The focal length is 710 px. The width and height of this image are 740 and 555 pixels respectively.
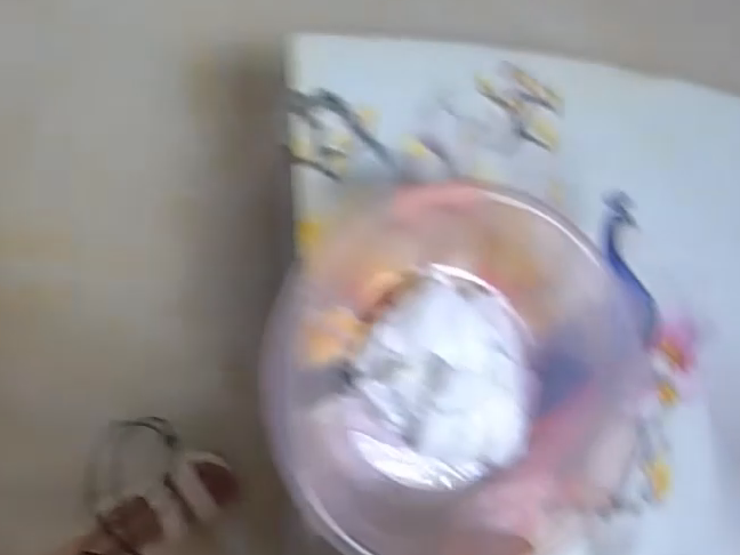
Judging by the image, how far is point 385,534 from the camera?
607 mm

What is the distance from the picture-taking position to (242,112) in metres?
1.07

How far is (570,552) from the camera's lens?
719 mm

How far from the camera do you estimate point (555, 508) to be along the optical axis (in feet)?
2.35

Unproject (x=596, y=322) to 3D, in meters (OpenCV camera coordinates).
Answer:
(0.253, 0.038, 0.750)

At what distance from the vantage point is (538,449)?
0.72 m

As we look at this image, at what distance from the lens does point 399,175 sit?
28.69 inches

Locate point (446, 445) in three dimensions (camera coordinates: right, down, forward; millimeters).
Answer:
(78, 156, 667)

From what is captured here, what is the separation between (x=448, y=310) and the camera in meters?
0.67

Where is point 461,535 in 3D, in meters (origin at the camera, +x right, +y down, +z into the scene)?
(0.095, 0.233, 0.630)

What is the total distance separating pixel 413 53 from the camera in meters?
0.74

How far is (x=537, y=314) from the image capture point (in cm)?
73.6
